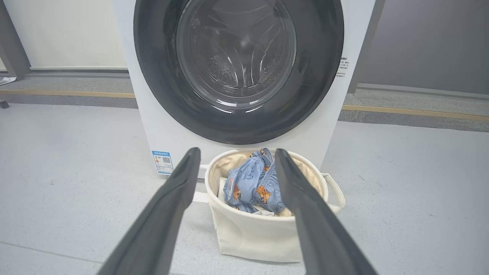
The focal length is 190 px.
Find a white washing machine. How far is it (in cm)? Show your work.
Position in the image: (242, 64)
Edges: (133, 87), (348, 87)
Size in pixels = 348 - 133 = 215 px
Real size ≈ 59.5 cm
Distance from the camera = focal length × real size / size in pixels = 190 × 59.5 / 215 = 52.6 cm
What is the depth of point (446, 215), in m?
0.653
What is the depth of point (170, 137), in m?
0.642
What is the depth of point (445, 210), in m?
0.672
